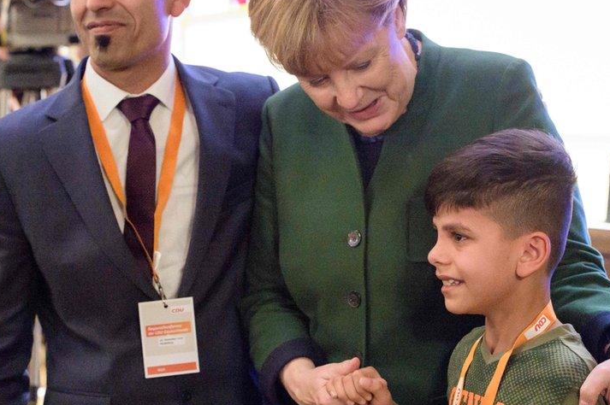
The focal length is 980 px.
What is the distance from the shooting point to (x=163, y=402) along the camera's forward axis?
1707mm

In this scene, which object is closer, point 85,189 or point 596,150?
point 85,189

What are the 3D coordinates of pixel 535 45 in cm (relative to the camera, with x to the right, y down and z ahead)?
(62, -42, 266)

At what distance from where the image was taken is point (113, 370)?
5.48 feet

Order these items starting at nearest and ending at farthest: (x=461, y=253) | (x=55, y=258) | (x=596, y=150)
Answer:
(x=461, y=253)
(x=55, y=258)
(x=596, y=150)

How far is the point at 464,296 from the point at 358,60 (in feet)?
1.22

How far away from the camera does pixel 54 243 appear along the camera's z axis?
5.50ft

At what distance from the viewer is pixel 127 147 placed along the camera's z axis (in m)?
1.77

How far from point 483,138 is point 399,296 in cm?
28

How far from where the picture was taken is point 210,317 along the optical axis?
1719 mm

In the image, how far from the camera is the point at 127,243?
170 centimetres

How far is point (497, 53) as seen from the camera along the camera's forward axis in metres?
1.60

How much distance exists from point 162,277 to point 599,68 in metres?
1.35

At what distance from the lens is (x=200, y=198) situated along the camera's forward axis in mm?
1712

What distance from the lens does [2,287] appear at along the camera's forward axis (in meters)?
1.68

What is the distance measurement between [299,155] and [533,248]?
449 mm

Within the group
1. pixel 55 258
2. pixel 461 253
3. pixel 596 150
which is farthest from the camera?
pixel 596 150

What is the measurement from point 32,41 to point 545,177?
161 centimetres

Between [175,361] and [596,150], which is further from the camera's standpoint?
[596,150]

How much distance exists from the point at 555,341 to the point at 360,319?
0.32m

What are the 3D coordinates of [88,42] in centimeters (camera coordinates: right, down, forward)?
(-39, -29, 177)

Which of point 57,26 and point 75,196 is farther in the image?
point 57,26

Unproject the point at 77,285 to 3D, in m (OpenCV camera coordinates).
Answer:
(-0.39, 0.14, 1.67)
